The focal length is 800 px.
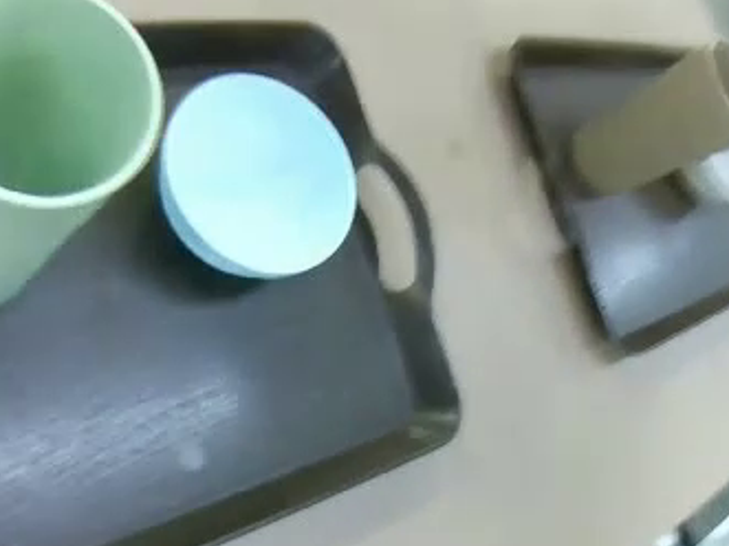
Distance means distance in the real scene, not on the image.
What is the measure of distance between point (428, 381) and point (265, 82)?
207mm

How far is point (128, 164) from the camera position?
0.833 feet

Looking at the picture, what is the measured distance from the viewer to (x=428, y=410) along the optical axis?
0.493 m

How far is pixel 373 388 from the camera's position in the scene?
0.480m

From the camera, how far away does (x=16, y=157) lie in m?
0.341

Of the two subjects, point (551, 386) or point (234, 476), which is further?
point (551, 386)

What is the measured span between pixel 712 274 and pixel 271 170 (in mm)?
534

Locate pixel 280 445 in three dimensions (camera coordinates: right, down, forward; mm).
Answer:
(-47, 95, 434)

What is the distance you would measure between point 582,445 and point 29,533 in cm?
40.7

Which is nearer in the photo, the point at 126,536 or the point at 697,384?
the point at 126,536

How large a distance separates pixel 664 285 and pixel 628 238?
0.062 m

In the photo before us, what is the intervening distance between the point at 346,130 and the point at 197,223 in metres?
0.165

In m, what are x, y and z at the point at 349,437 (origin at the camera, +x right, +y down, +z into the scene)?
(-0.010, 0.095, 0.462)

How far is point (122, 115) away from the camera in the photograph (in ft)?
0.947

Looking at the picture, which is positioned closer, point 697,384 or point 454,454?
point 454,454

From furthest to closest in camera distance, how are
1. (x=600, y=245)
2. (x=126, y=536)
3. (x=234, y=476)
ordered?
(x=600, y=245), (x=234, y=476), (x=126, y=536)

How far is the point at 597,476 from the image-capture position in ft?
1.926

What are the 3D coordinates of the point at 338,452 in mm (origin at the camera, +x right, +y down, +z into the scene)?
(-16, 103, 453)

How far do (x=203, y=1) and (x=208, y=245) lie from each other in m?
0.194

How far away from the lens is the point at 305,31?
19.87 inches

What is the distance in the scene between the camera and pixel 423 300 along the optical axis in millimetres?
501

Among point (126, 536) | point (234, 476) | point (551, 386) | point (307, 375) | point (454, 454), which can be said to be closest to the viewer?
point (126, 536)

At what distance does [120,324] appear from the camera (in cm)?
39.9
